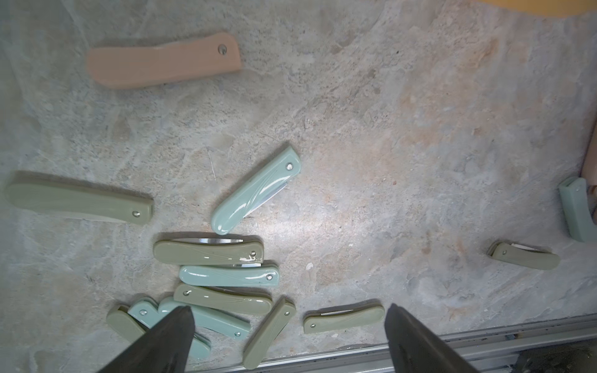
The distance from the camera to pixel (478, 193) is 8.7 inches.
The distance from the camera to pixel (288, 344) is 10.1 inches.
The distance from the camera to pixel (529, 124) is 8.0 inches.
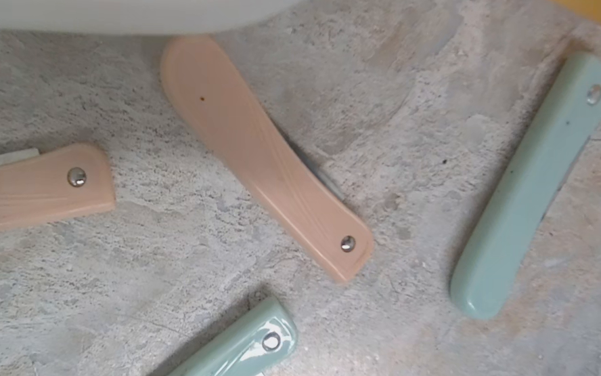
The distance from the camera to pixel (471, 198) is 7.7 inches.
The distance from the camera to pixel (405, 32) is 6.9 inches.
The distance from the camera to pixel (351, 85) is 6.7 inches.
